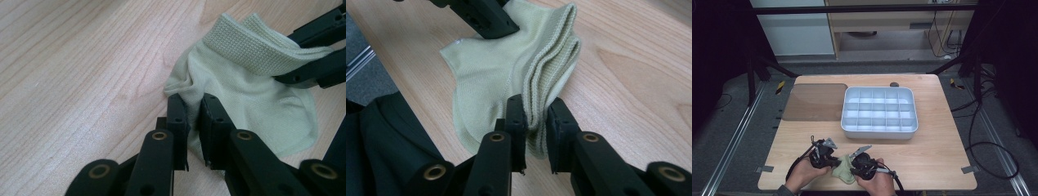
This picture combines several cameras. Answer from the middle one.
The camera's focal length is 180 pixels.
The sock at (x=489, y=70) is at a depth of 110 mm.
For the surface at (x=361, y=37) versus the surface at (x=441, y=19), closer to the camera is the surface at (x=441, y=19).
The vector from the surface at (x=373, y=124) to the sock at (x=489, y=70) has a length of 214 mm.
The surface at (x=441, y=19) and the surface at (x=506, y=27) sit about 83 mm from each other.
